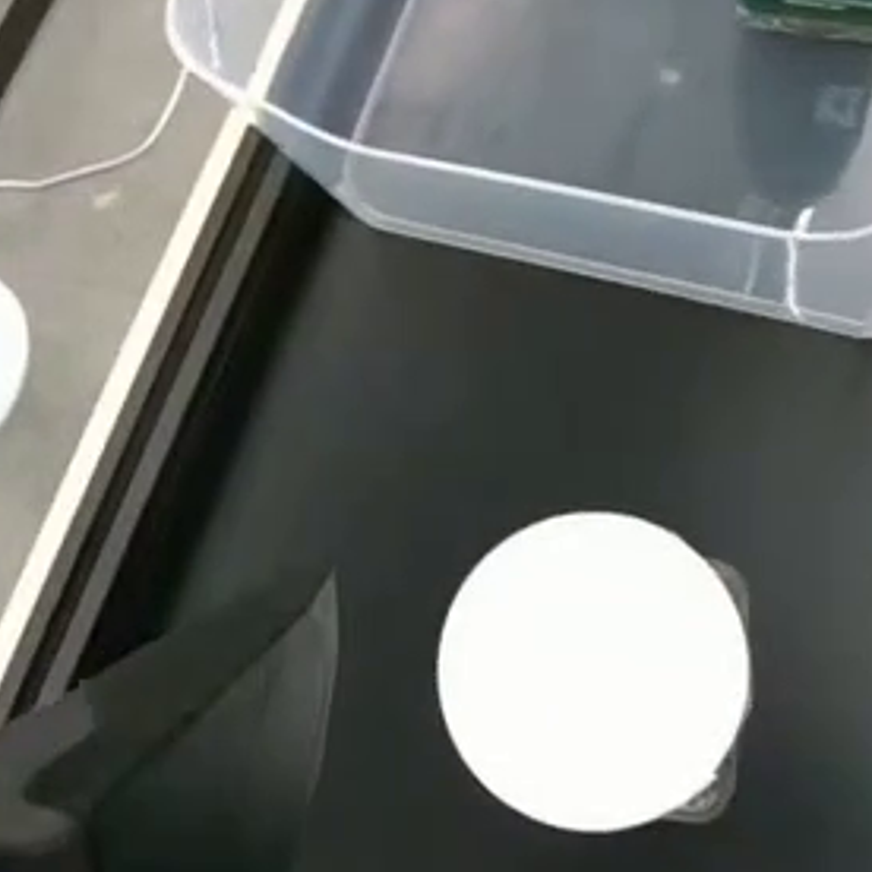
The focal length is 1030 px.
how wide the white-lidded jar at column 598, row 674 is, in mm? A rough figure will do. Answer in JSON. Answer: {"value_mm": 45}
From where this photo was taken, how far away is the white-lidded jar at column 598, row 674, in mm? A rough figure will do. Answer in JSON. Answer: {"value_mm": 144}
